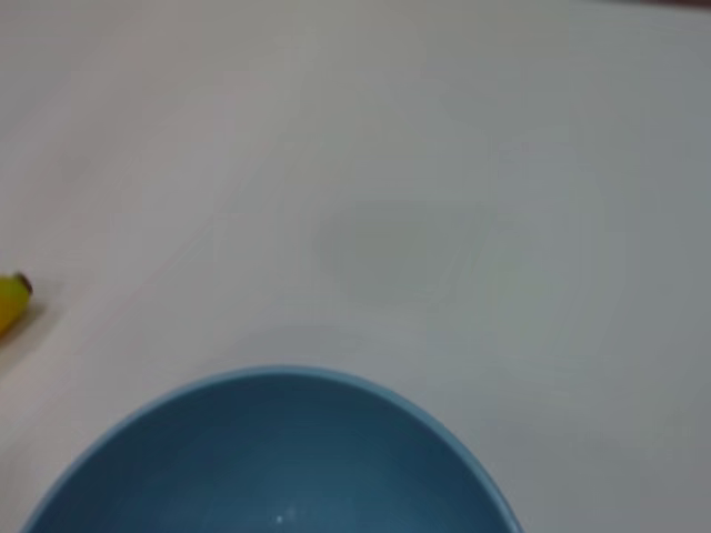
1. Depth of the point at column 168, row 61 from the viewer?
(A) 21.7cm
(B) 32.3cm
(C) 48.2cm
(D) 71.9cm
(C) 48.2cm
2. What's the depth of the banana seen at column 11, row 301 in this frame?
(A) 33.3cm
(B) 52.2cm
(A) 33.3cm
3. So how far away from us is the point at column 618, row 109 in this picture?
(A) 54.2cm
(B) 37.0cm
(B) 37.0cm
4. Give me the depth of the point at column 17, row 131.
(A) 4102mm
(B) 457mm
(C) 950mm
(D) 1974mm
(B) 457mm
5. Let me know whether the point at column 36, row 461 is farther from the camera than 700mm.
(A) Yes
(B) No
(B) No
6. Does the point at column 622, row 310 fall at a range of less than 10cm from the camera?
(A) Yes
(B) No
(B) No
